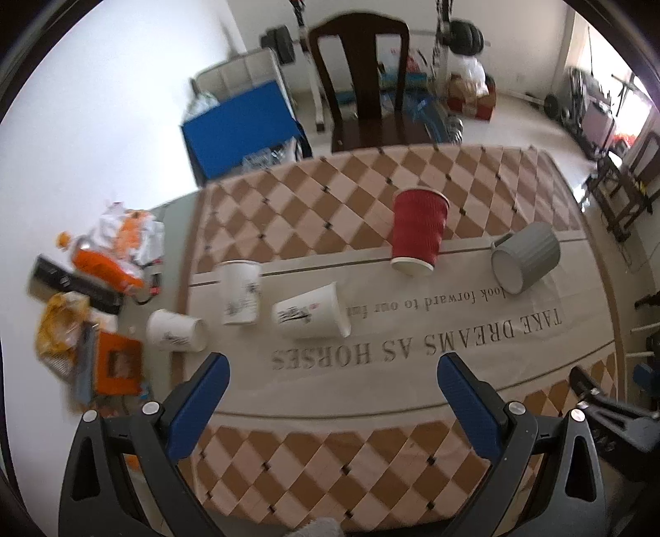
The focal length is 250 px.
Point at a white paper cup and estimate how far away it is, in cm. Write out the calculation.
Pixel: (241, 292)
Opposite edges: (238, 260), (240, 324)
Size in pixels = √((240 − 238)² + (324 − 260)²) = 64 px
Actual size ≈ 9.2 cm
Depth = focal length × actual size ÷ size in pixels = 250 × 9.2 ÷ 64 = 35.9 cm
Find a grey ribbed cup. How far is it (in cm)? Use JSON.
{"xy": [526, 256], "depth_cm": 27.4}
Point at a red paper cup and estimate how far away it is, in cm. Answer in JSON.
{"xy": [417, 231], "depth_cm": 33.0}
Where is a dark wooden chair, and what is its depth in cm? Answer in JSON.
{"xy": [363, 83], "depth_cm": 84.8}
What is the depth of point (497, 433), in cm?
6.0
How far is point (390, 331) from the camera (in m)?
0.35
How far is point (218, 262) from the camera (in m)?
0.44
